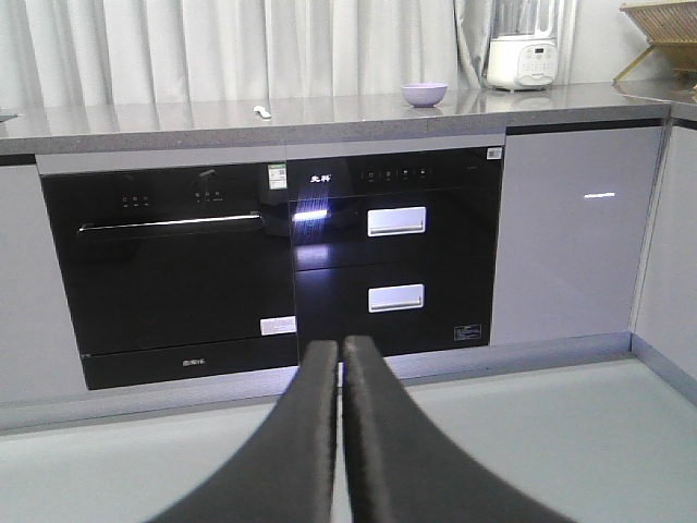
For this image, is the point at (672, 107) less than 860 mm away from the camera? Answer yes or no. no
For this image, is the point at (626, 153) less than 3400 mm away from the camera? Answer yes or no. yes
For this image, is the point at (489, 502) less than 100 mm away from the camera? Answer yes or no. yes
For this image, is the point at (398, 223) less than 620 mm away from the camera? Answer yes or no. no
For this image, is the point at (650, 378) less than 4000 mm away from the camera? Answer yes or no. yes
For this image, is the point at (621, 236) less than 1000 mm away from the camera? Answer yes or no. no
